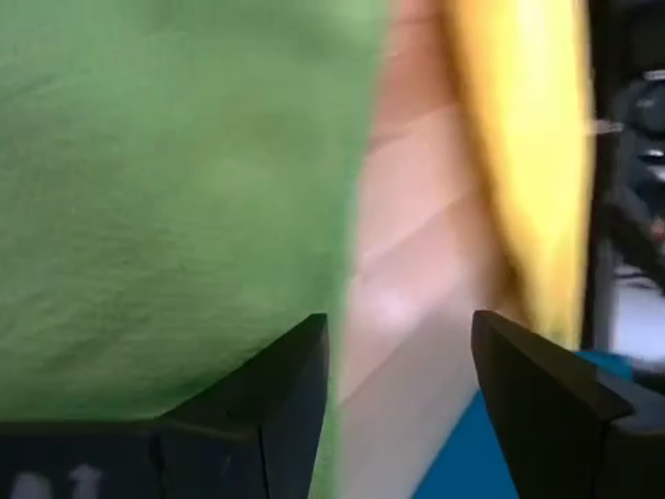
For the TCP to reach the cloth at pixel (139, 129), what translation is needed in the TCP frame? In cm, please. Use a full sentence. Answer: In the tool frame, the cloth at pixel (139, 129) is offset from the fingertips by 5.6 centimetres left, 4.8 centimetres up and 0.0 centimetres back.
